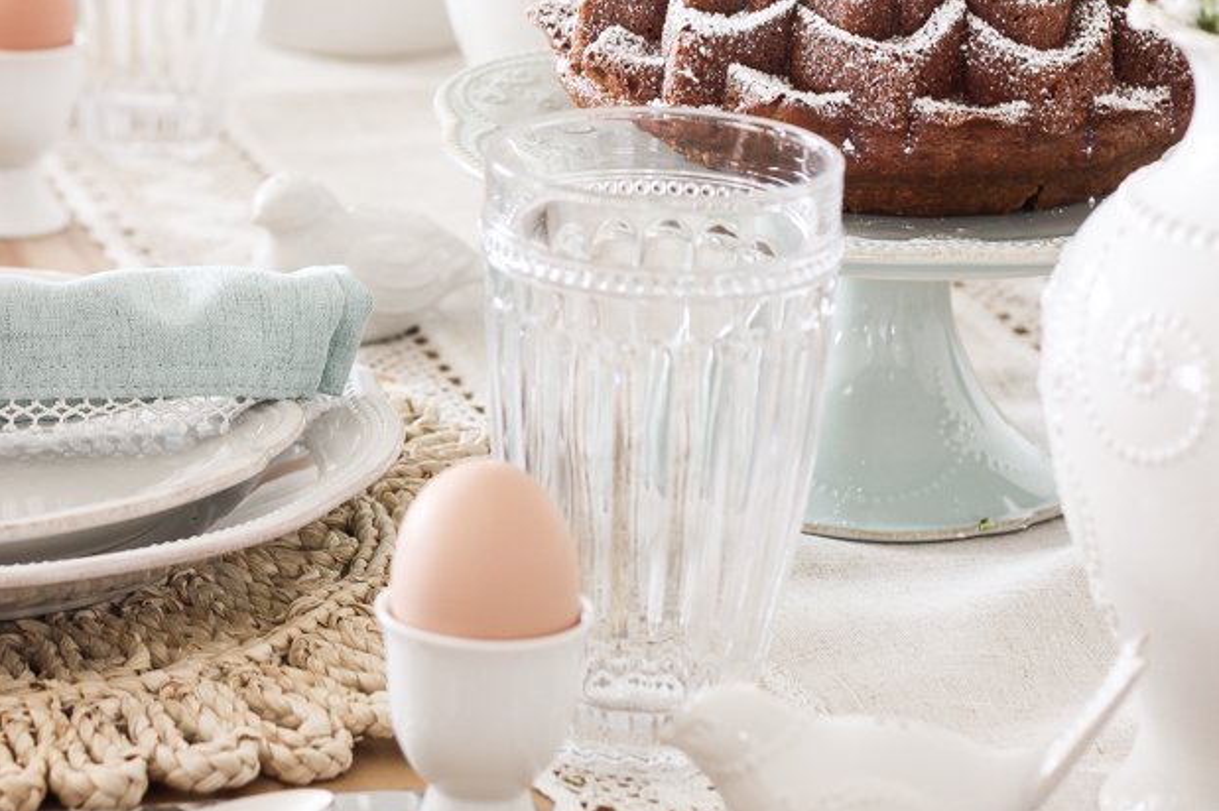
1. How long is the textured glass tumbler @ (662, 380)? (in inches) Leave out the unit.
6.5
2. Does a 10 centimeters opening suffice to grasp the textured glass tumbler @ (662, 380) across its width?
yep
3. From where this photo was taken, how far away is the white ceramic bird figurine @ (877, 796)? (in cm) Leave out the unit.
84.0
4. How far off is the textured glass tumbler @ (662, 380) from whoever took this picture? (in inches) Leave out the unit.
35.7
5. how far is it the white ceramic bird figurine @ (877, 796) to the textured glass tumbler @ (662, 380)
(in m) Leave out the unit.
0.124
